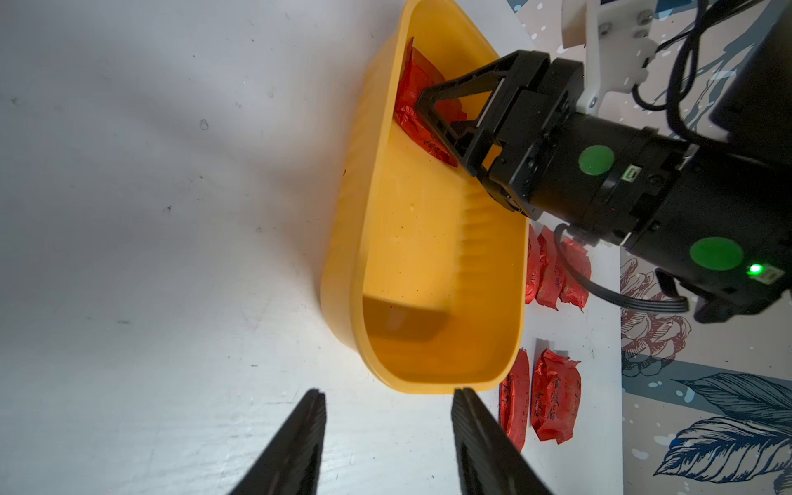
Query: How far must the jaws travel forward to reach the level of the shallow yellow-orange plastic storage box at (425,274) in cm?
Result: 14.0cm
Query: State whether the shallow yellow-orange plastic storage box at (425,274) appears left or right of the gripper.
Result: right
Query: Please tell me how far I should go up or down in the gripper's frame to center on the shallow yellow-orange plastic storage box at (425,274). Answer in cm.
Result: down by 4.4cm
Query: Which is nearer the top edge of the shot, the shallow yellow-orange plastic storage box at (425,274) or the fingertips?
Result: the shallow yellow-orange plastic storage box at (425,274)
